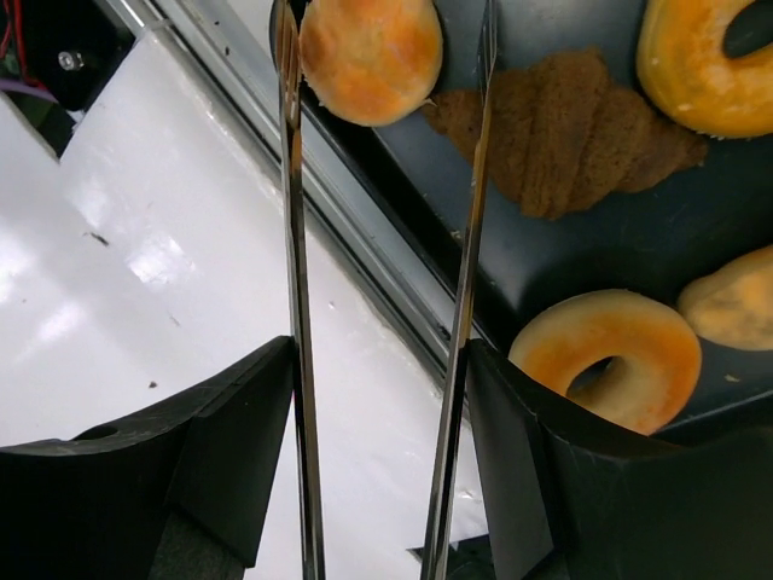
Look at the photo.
[request] Would the hand remain short of the black tray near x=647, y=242 following a 140 millimetres forward move along its axis?
[reply] No
[request] side-to-side offset of the black tray from fingertips
In mm, please.
[reply] right by 136
